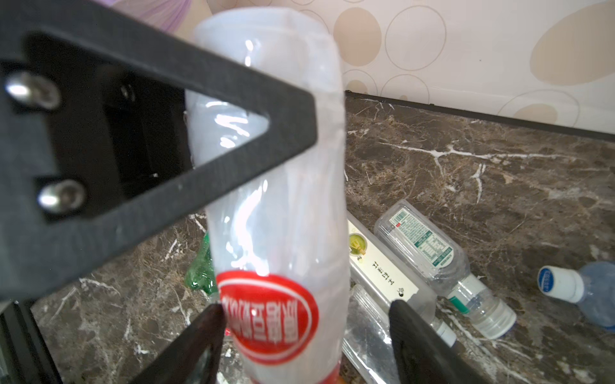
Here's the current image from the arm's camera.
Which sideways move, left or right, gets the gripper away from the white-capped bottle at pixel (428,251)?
left
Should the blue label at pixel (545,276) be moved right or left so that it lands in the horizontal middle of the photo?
left
